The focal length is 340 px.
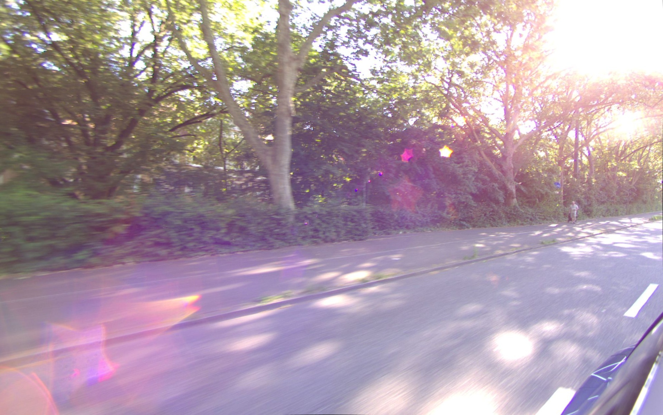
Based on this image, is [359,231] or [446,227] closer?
[359,231]

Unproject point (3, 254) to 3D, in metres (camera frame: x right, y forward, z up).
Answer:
(-6.14, 6.51, -0.92)

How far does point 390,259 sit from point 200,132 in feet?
71.0

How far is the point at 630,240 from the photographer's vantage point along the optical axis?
14370mm

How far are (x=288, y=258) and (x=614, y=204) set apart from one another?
4863 cm

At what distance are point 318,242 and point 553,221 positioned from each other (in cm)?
2107

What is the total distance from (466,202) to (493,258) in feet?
35.3

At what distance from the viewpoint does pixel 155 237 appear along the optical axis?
8054 millimetres

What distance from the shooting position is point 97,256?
7.39m

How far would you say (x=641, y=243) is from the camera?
1321 cm

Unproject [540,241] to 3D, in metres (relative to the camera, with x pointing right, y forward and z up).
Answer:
(8.25, 13.27, -1.42)

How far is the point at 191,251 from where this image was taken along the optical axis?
8.66 m

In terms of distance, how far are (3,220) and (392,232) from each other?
1403 cm

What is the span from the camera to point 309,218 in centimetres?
1138

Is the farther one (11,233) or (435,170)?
(435,170)

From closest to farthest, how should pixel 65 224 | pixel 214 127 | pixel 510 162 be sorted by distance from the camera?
pixel 65 224 → pixel 510 162 → pixel 214 127

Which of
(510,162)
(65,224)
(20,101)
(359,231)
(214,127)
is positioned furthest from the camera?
(214,127)

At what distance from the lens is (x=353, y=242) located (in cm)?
1189

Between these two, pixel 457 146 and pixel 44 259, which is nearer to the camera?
pixel 44 259

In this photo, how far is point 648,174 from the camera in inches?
2064

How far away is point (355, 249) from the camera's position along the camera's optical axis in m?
10.4

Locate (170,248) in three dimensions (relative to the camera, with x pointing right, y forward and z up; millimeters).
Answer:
(-3765, 8242, -1045)

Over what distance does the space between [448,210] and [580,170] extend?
23714mm
